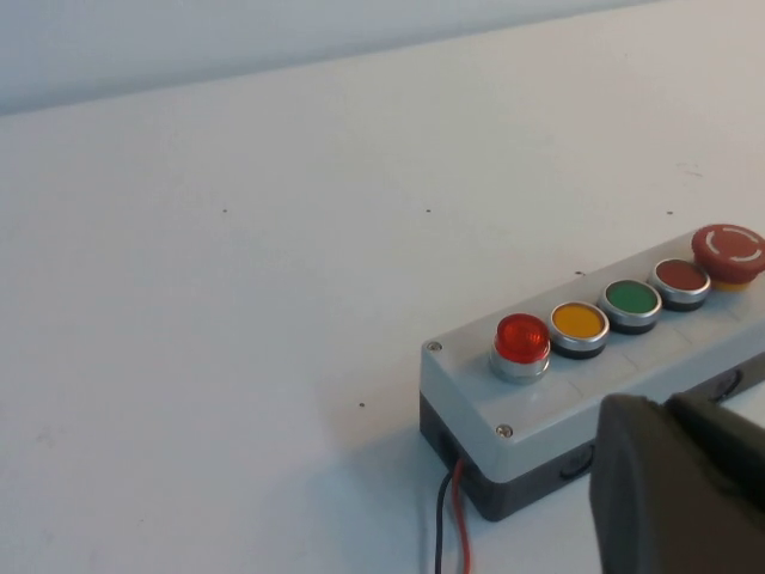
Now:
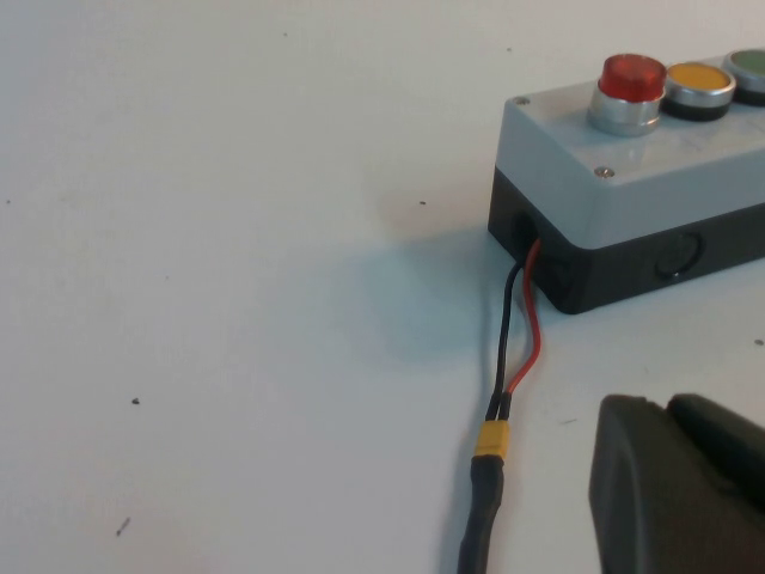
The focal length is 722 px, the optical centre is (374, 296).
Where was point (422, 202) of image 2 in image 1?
[361, 404]
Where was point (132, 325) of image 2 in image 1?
out of view
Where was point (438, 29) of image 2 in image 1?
[363, 186]
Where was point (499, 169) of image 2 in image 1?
[422, 394]
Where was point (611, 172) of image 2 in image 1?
[510, 430]
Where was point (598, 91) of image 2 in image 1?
[495, 349]
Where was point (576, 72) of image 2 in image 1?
[489, 230]
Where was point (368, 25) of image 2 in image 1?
[300, 187]
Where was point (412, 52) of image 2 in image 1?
[342, 217]
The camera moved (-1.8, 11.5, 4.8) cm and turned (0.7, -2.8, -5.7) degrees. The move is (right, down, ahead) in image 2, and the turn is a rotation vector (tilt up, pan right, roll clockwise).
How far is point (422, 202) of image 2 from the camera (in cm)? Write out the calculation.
Same point in image 1: (361, 404)
Lens distortion: small
With the camera's turn undone = (361, 404) rotated by (-0.7, 2.8, 5.7) degrees = (385, 413)
Shift in y = 413 - 202 = 211 px
Pixels from centre = 413 - 296 = 117 px
Depth = (focal length * move down - pixels from centre * move ahead) / shift = (722 * 11.5 - 117 * 4.8) / 211 = (8303 - 561.6) / 211 = 7741.4 / 211 = 36.7 cm
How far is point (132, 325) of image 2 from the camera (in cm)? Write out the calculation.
Same point in image 1: out of view, so can't triangulate
Depth: about 30.7 cm
